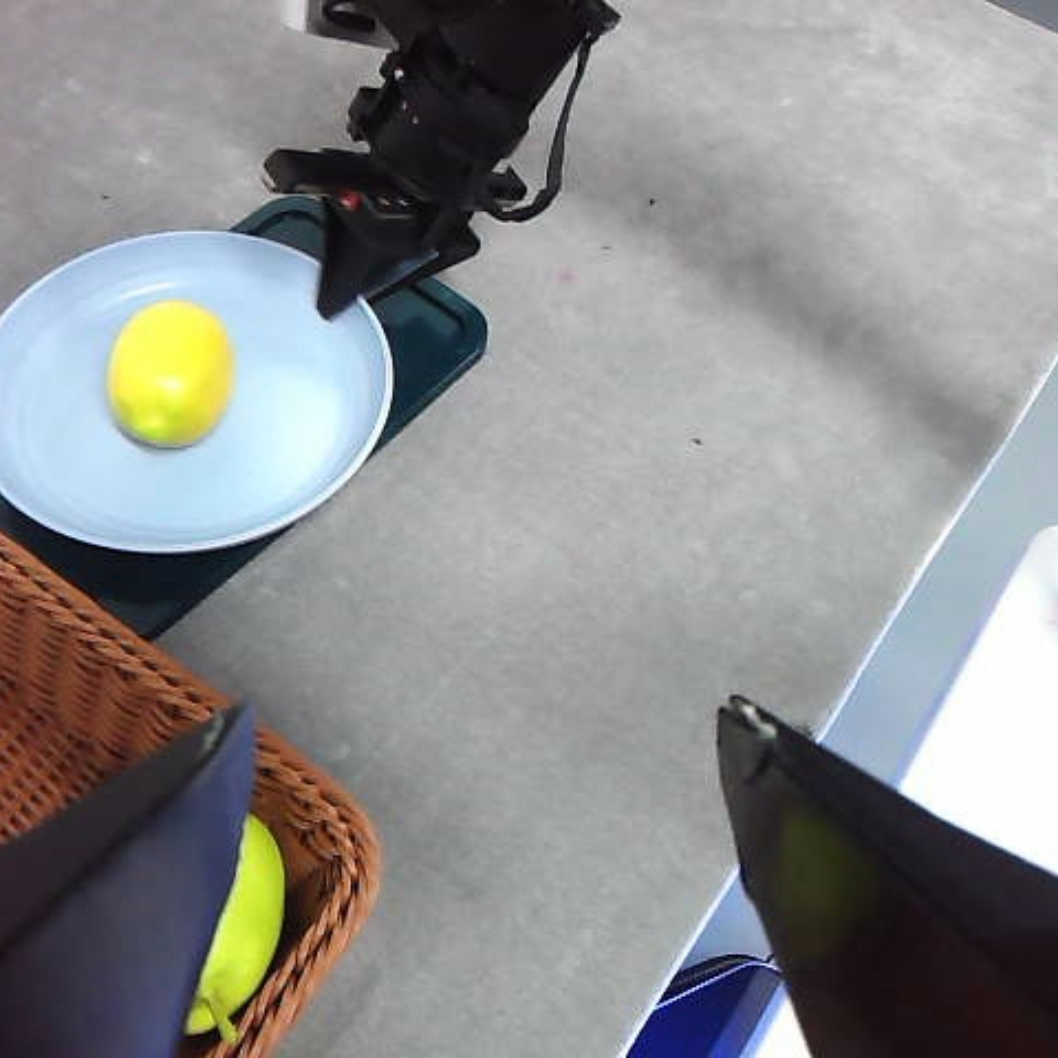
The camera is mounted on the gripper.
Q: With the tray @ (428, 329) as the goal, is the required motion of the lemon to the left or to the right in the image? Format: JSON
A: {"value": "right"}
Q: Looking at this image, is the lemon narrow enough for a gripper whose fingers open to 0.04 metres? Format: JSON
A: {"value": false}
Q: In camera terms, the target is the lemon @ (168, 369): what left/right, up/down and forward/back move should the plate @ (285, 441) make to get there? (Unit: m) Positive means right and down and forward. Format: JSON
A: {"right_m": -0.047, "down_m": -0.031, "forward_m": -0.038}
